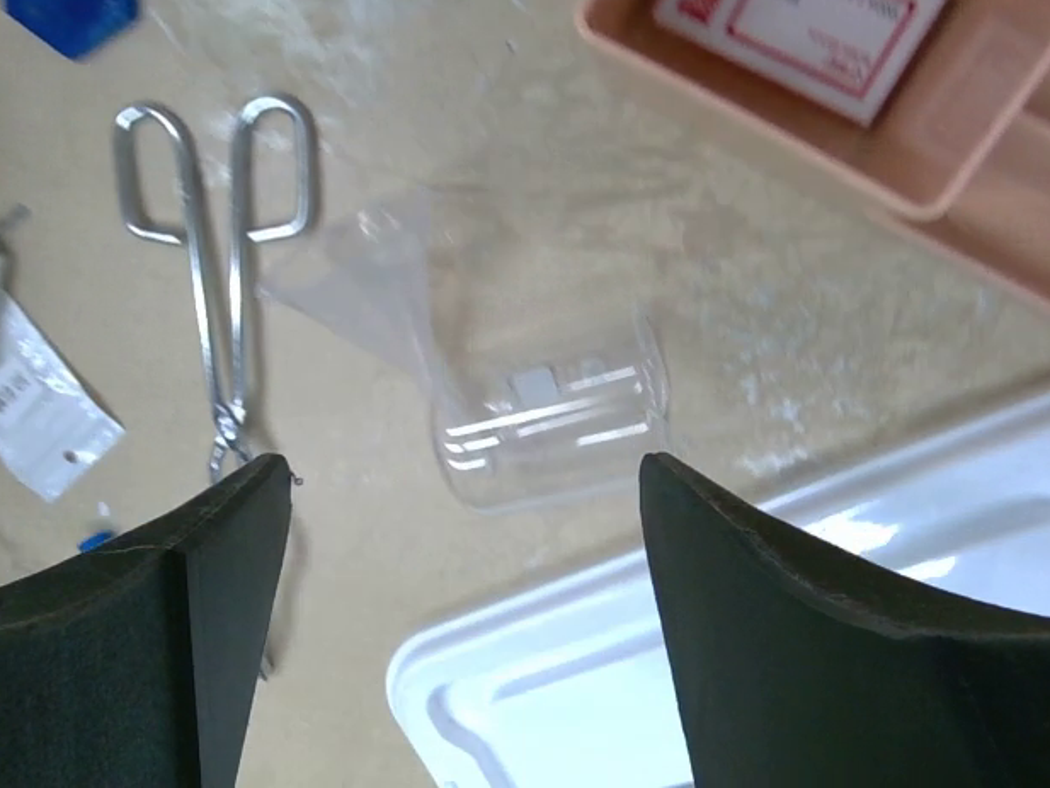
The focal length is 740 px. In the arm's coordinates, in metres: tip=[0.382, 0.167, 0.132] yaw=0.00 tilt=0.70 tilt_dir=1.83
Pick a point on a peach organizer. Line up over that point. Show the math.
Peach organizer: pixel (1011, 162)
Spot straight below the gripper: (538, 362)
Error right in the picture ≈ 0.134 m
Error up in the picture ≈ 0.065 m
Picture right, in the arm's axes = (cos(yaw), sin(yaw)) = (cos(0.00), sin(0.00)) = (1.000, 0.000)
Picture up, in the arm's axes = (-sin(yaw), cos(yaw)) = (0.000, 1.000)
Move = error right × picture right + error up × picture up = 0.134 × (1.000, 0.000) + 0.065 × (0.000, 1.000) = (0.134, 0.065) m
Goal = tip + move = (0.382, 0.167) + (0.134, 0.065) = (0.516, 0.232) m
Distance to move = √(0.134² + 0.065²) = 0.149 m
Already lined up (within 0.02 m)? 0.149 ≥ 0.02, so no
